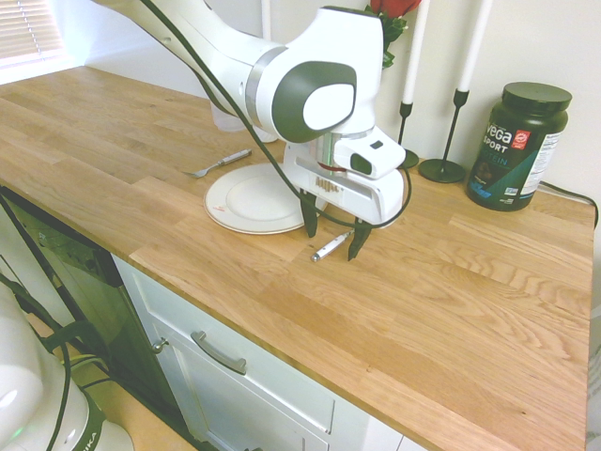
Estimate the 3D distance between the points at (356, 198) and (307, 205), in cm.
11.4
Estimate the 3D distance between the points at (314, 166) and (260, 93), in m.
0.187
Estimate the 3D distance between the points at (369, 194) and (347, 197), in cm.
3.9
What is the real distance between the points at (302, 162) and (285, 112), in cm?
19.4
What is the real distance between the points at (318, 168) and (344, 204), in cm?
6.4
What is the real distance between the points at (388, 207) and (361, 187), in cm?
4.8
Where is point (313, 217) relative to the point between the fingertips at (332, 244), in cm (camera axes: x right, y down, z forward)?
-3.3, -4.5, -0.6
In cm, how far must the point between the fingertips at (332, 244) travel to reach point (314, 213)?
6.1
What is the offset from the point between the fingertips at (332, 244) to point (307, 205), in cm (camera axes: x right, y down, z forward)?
-4.3, -6.5, -1.8
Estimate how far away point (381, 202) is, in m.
0.476
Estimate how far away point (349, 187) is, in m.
0.510
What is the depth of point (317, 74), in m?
0.357
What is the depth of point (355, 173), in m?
0.477
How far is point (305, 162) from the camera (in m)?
0.553
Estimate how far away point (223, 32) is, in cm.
40.4
